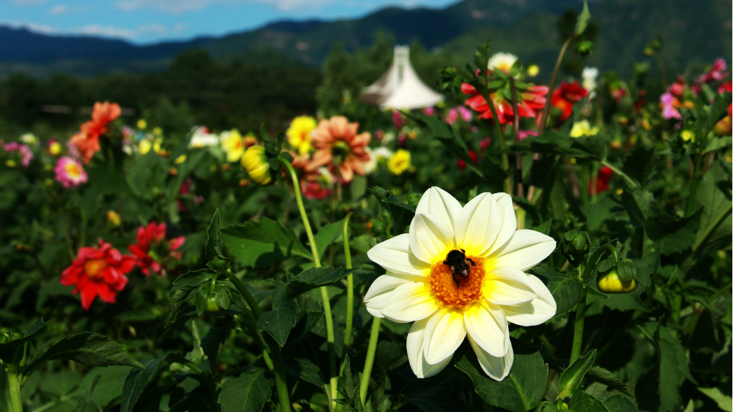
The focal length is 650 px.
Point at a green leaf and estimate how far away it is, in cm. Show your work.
Position in the image: (86, 351)
Edge pixels: (28, 366), (137, 361)
Apparent size = √((137 − 28)² + (366 − 361)²) = 109 px
Actual size ≈ 6.2 cm
Distance = focal length × actual size / apparent size = 650 × 6.2 / 109 = 37.0 cm
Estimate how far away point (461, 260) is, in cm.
32.4
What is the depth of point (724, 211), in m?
0.469
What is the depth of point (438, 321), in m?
0.323
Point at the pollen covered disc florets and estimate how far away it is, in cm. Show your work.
Position in the image: (459, 288)
Edge pixels: (430, 289), (483, 279)
Apparent size = √((483 − 430)² + (289 − 279)²) = 54 px
Actual size ≈ 2.7 cm
Distance = focal length × actual size / apparent size = 650 × 2.7 / 54 = 32.5 cm
